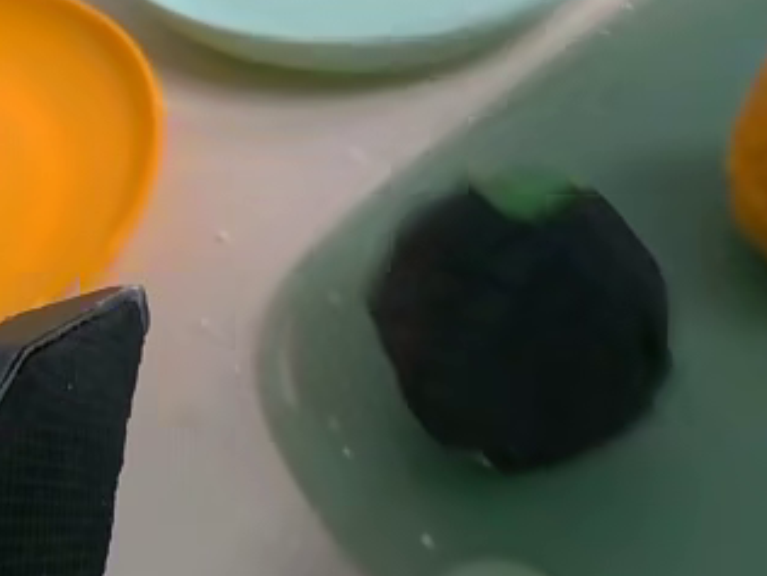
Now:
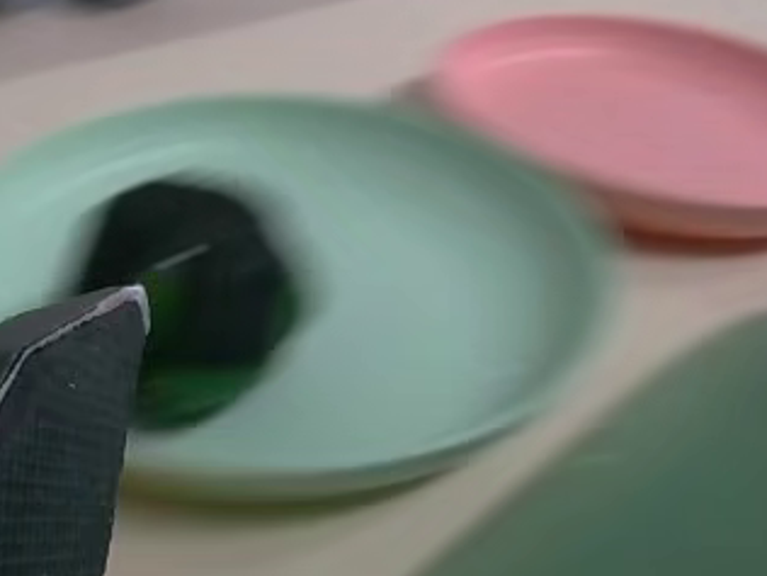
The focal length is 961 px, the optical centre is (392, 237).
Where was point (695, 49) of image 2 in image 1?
out of view
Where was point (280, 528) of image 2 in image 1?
[378, 90]
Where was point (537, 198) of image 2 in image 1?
out of view
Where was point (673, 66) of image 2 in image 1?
out of view
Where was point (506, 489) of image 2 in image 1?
[540, 56]
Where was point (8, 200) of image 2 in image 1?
out of view
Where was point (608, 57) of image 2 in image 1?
out of view
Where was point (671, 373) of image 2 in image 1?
out of view
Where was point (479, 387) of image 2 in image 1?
out of view
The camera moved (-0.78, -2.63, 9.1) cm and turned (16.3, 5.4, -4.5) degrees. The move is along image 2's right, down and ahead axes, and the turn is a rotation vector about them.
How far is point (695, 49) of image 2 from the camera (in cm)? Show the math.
Same point in image 1: out of view, so can't triangulate
Estimated depth ≈ 47.7 cm
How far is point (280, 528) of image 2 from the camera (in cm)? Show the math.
Same point in image 1: (378, 90)
Lens distortion: small
Without the rotation = (378, 90) rotated by (-16.3, -5.4, 4.5) degrees = (287, 361)
Parallax in y = 361 - 528 = -167 px
Pixels from centre = 361 - 237 = 124 px
Depth = (focal length * move down - pixels from centre * move ahead) / parallax = (961 * (-2.63) - 124 * 9.1) / (-167) = (-2527.43 - 1128.4) / (-167) = -3655.83 / (-167) = 21.9 cm
